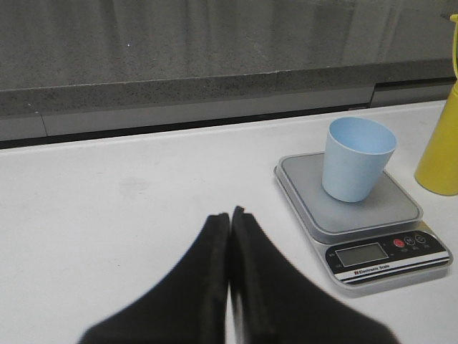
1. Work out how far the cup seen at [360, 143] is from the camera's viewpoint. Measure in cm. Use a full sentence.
The cup seen at [360, 143] lies at roughly 42.8cm from the camera.
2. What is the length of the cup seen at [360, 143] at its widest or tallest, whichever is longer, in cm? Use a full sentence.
The estimate for the length of the cup seen at [360, 143] is 9.9cm.
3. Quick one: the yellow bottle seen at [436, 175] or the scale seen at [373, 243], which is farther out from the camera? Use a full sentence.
Of the scale seen at [373, 243] and the yellow bottle seen at [436, 175], the one farther from the camera is the yellow bottle.
